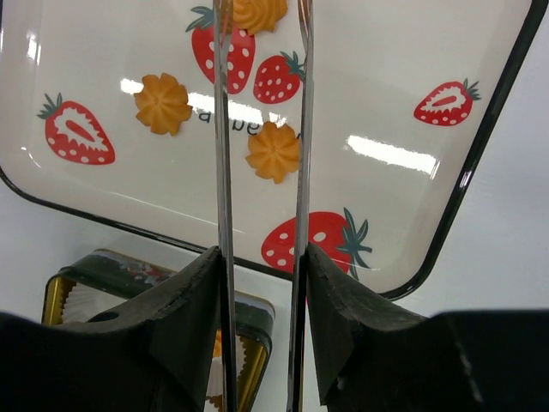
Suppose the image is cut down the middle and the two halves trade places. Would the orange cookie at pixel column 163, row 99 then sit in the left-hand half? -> no
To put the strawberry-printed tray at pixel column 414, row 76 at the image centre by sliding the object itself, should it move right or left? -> left
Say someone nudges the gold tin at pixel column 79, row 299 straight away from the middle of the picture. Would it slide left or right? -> left
